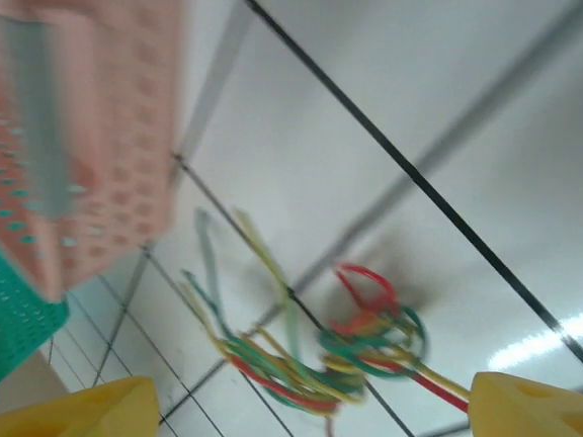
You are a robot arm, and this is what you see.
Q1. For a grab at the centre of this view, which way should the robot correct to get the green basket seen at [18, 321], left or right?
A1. left

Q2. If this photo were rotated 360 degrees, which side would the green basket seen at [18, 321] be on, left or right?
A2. left

